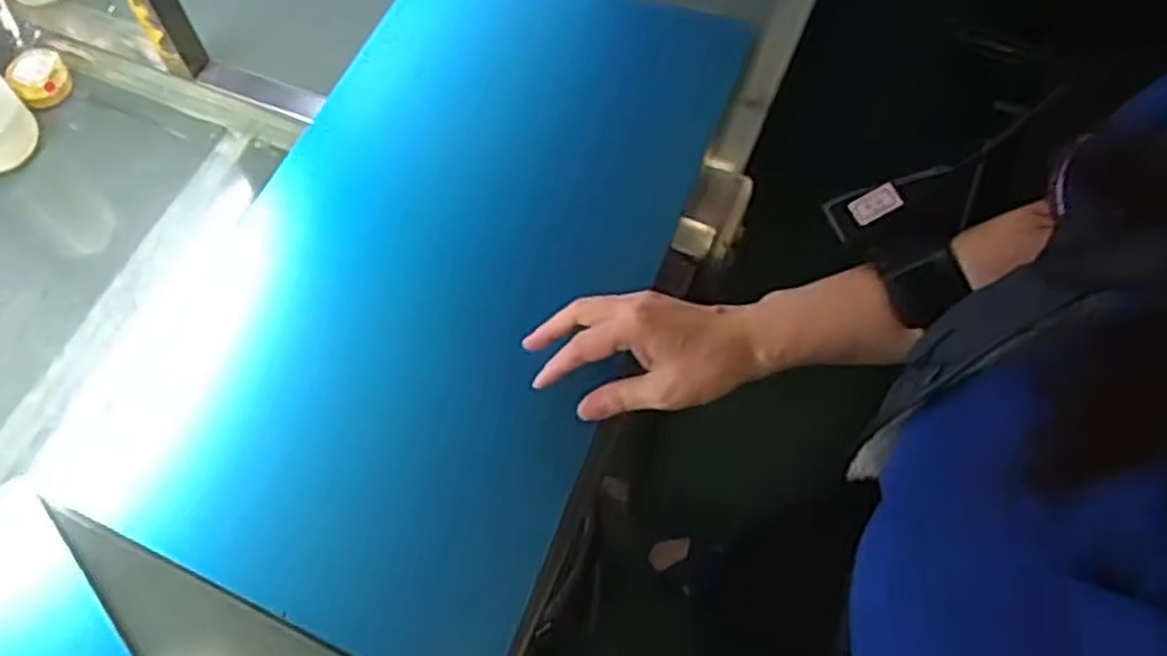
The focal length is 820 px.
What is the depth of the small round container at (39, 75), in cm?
77.8
